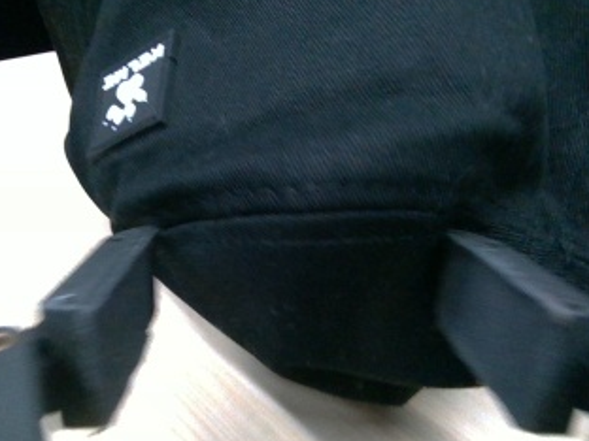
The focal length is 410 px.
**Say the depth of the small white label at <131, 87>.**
10.8 cm

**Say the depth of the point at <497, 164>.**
8.8 cm

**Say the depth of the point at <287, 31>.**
8.8 cm

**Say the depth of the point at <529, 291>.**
7.3 cm

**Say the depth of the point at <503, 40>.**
8.6 cm

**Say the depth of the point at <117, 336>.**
7.1 cm

